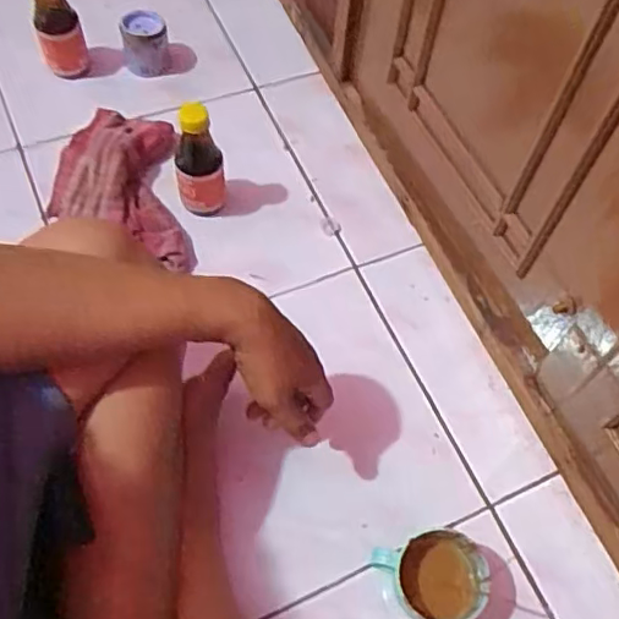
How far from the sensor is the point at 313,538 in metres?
0.65

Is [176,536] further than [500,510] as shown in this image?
No

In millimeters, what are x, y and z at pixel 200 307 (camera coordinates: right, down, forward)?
(-80, -1, 513)

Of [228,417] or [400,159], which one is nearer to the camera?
[228,417]

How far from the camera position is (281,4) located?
1.18 meters

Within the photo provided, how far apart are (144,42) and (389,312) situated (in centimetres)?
52.4

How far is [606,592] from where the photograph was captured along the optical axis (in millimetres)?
635

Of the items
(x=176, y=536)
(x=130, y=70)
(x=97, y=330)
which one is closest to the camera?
(x=97, y=330)

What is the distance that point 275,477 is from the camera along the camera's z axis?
68.3 centimetres

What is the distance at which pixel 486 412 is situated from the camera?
727 millimetres

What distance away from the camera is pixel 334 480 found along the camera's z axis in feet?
2.25

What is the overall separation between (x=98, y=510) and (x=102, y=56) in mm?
716

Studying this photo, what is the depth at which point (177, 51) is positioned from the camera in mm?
1030

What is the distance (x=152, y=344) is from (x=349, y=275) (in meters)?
0.33

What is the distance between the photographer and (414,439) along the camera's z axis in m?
0.71

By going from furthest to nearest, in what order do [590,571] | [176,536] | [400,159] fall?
[400,159]
[590,571]
[176,536]

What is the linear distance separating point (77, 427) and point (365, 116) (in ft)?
1.88

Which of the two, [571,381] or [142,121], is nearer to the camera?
[571,381]

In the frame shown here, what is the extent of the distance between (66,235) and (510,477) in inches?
18.76

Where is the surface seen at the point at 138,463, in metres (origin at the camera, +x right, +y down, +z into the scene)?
(-0.132, 0.119, 0.541)

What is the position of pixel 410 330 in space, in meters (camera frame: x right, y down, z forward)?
(0.114, 0.024, 0.774)

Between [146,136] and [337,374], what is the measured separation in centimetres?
42.0

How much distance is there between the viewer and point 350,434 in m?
0.70
